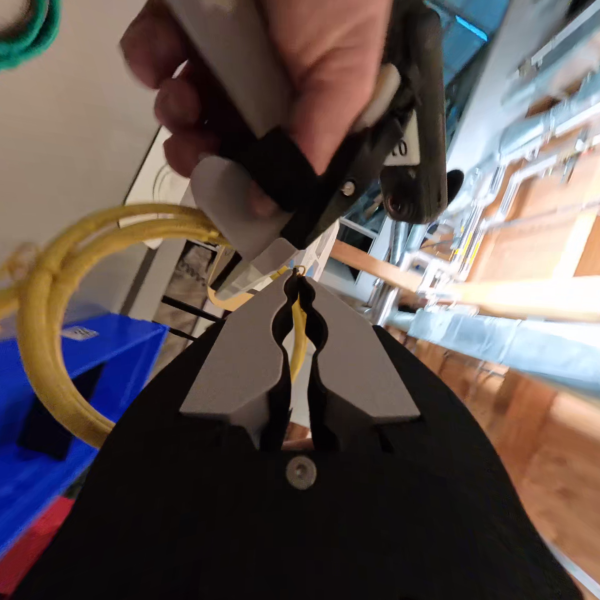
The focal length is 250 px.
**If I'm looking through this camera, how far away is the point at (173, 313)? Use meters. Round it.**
Depth: 3.28 m.

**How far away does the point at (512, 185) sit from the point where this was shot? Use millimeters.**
It's roughly 2841 mm from the lens.

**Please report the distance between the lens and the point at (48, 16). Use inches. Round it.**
About 8 in.

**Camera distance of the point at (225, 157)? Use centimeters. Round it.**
About 11 cm.

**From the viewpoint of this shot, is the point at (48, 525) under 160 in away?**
yes

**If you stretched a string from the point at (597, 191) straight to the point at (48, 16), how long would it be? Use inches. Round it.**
~133 in

